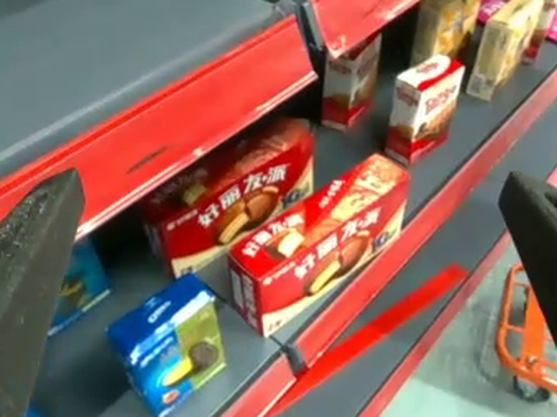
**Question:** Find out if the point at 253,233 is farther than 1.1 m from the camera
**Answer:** nope

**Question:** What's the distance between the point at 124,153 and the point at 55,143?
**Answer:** 3.2 cm

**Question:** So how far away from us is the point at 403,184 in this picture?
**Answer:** 66.0 cm

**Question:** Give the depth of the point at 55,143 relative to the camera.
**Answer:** 23.8 cm

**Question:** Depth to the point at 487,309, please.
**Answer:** 123.3 cm

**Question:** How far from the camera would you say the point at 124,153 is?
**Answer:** 25.7 cm

